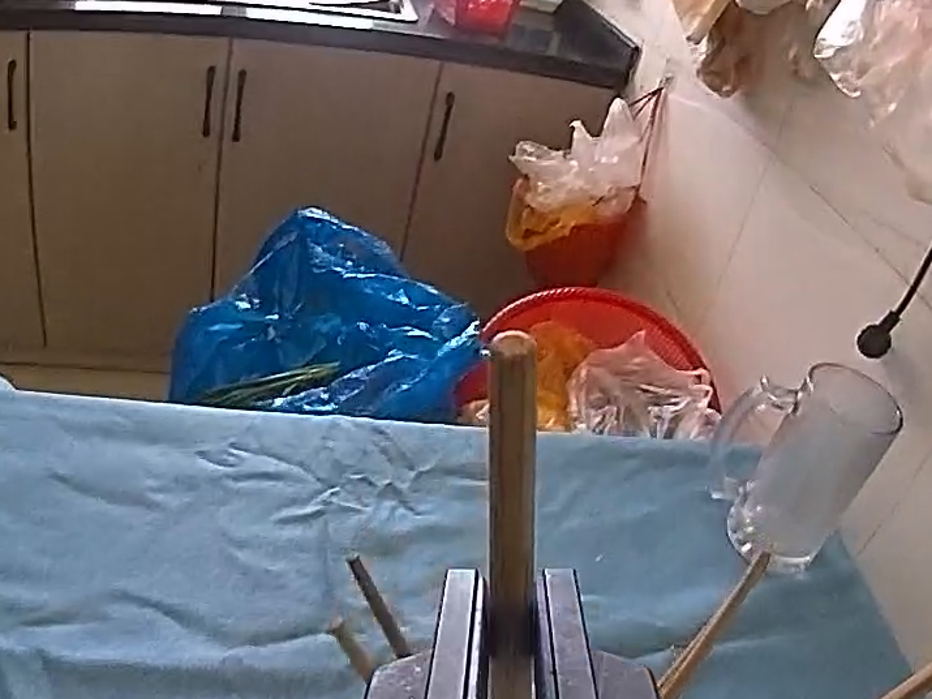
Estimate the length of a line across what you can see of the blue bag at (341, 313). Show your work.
Real size ≈ 28.4 cm
Opposite edges: (211, 303), (477, 324)
Size in the image = √((477 − 211)² + (324 − 303)²) = 267 px
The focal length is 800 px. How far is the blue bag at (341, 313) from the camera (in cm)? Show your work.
Depth = focal length × real size / size in the image = 800 × 28.4 / 267 = 85.1 cm
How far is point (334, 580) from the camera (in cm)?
47.9
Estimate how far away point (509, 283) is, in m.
1.610
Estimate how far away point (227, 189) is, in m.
1.352
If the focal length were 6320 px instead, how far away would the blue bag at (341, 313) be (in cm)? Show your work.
Depth = focal length × real size / size in the image = 6320 × 28.4 / 267 = 672.2 cm
